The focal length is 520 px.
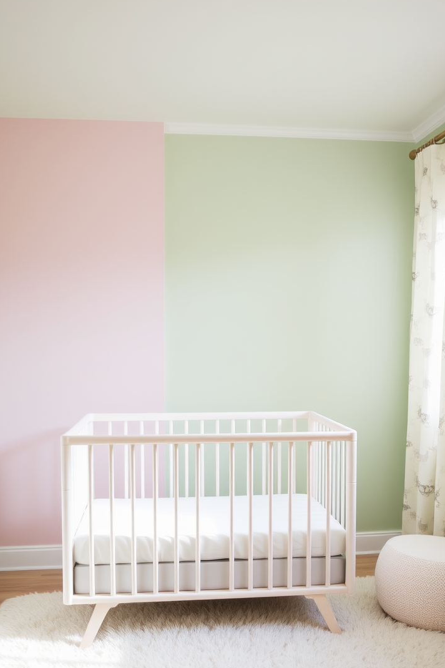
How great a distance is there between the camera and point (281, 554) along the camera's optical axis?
2123mm

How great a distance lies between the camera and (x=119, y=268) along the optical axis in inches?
116

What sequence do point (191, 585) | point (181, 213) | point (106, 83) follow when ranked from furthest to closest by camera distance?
1. point (181, 213)
2. point (106, 83)
3. point (191, 585)

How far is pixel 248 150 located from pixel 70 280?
4.14 feet

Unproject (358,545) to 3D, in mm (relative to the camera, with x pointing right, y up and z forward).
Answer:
(824, -1285, 3067)

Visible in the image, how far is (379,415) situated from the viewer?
3.14m

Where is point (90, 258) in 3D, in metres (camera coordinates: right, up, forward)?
(-0.73, 0.41, 2.94)

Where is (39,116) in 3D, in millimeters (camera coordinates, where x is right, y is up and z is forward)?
(-993, 1167, 2913)

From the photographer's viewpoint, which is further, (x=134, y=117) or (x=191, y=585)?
(x=134, y=117)

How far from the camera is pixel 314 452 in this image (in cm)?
271

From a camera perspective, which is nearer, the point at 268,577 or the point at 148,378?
the point at 268,577

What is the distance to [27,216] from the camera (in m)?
2.91

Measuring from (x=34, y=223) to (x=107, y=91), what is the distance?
0.79m

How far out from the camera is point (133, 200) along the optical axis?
2981mm

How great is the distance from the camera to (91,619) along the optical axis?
6.54 feet

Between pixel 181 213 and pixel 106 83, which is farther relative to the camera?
pixel 181 213

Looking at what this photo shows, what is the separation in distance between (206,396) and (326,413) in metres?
0.73

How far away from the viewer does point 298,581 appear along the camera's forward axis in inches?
84.5

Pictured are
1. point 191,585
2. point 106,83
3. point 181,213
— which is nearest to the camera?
point 191,585

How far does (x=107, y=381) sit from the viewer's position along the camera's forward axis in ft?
9.58

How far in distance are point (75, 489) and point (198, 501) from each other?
0.51m

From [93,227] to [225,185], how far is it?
79cm

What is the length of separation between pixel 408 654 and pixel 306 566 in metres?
0.49
